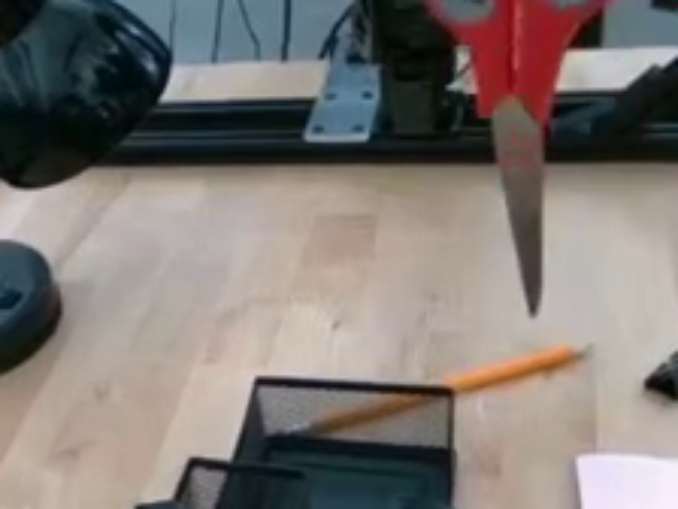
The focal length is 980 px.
Which is closest to the camera between point (189, 46) and point (246, 483)?
point (246, 483)
What's the range from the camera to point (618, 265) (centimetres)? Leave out the unit.
64.9
Under 100 centimetres from the camera, point (655, 295)? (Y/N)
Y
Point (585, 343) — depth (centimetres)? Leave out the unit.
59.3
What's the camera's distance to point (249, 340) (centimetres)? Leave out the unit.
62.0
Say whether point (270, 249) is located less than 100 centimetres from the camera that shot this. (Y/N)
Y
